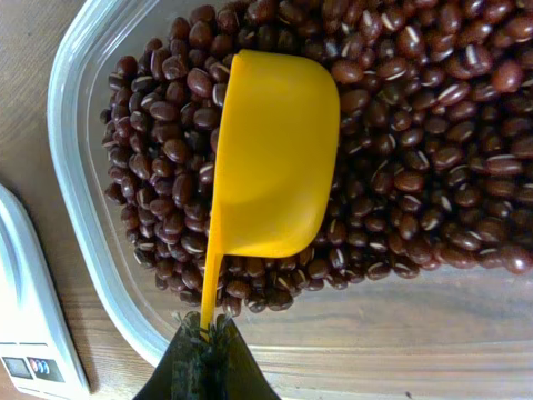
[request] remaining fingertip advance to the scale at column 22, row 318?
[reply] about 172 mm
[request] What's the fingertip-to-target distance if the target is the yellow scoop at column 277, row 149?
[reply] about 51 mm
[request] Lateral offset direction of the scale relative to the TCP: left or right?
[reply] left
